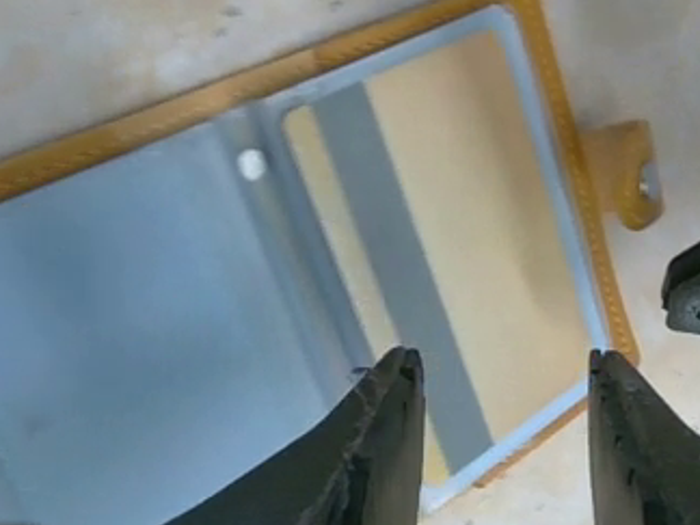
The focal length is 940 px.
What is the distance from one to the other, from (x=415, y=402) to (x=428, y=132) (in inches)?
2.39

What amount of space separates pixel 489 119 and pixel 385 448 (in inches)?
3.94

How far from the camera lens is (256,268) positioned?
176 millimetres

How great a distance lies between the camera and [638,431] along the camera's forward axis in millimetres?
106

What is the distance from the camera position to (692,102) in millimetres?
246

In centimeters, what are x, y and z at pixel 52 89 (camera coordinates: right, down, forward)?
(-4.9, -2.9, 16.7)

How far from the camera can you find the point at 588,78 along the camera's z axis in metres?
0.227

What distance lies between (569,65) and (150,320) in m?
0.118

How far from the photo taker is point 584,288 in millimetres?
218

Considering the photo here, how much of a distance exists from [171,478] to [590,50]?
0.139 m

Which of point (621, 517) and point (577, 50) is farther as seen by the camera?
point (577, 50)

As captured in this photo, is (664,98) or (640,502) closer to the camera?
(640,502)

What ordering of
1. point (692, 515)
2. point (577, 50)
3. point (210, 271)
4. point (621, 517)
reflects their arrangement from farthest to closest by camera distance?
point (577, 50)
point (210, 271)
point (621, 517)
point (692, 515)

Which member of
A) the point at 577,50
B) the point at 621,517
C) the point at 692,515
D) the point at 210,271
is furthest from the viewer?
the point at 577,50

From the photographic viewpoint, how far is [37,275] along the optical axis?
0.521ft

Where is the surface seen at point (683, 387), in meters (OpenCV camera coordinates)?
(0.095, 0.036, 0.255)

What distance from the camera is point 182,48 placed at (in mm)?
177

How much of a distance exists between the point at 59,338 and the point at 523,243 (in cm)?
9.8

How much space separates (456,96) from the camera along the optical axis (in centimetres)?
19.4

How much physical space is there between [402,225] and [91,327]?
6.2 centimetres

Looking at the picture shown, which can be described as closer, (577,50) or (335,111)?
(335,111)

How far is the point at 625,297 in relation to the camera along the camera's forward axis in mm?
238

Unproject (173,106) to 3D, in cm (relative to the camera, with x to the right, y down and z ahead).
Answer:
(-3.1, -2.8, 17.6)
